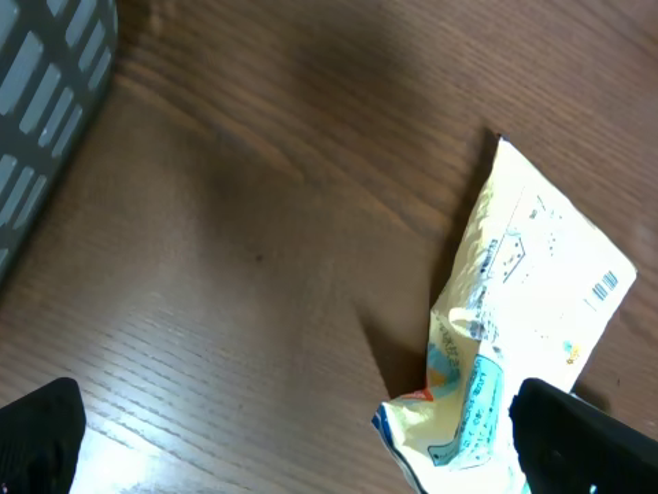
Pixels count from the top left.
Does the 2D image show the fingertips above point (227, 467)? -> yes
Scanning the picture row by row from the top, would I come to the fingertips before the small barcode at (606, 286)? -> no
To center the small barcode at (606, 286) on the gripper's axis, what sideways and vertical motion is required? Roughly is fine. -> right: 187mm, then down: 65mm
